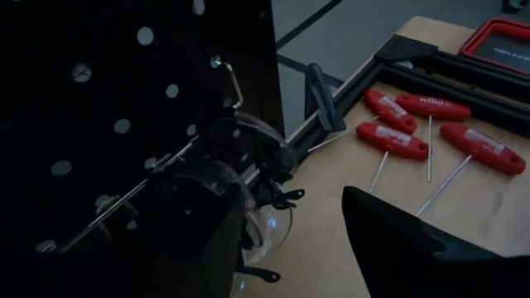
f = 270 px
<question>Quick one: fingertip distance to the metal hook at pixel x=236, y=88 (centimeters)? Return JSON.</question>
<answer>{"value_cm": 10.0}</answer>
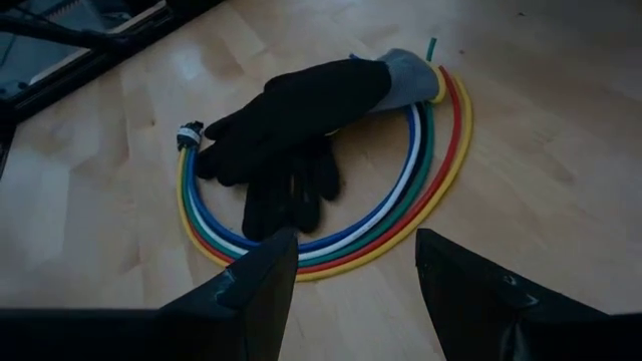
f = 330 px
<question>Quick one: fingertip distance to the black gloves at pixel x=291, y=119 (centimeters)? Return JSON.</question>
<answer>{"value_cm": 17.6}</answer>
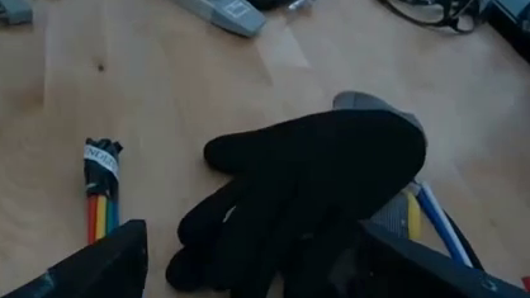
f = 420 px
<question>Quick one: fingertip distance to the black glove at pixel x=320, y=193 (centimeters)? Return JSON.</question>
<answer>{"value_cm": 12.1}</answer>
